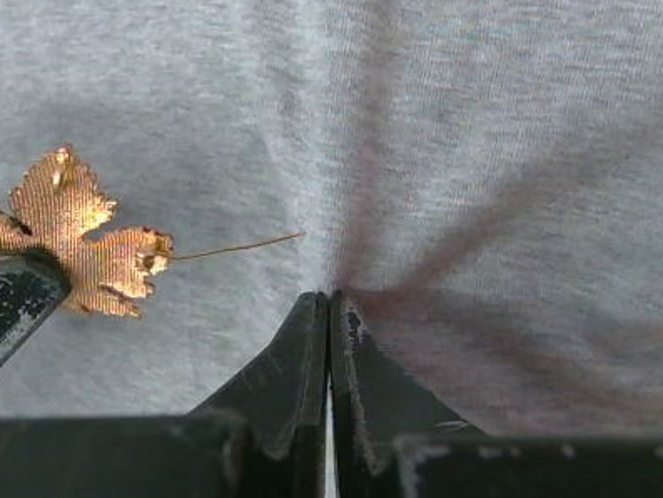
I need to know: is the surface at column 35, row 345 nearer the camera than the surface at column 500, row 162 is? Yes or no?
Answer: No
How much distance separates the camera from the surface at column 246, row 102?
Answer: 18.2 cm
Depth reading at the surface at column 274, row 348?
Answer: 10.8 cm
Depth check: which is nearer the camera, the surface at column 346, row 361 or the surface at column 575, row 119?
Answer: The surface at column 346, row 361
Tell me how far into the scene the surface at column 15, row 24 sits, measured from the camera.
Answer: 22.5 cm
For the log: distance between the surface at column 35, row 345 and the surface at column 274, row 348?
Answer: 17.3 cm
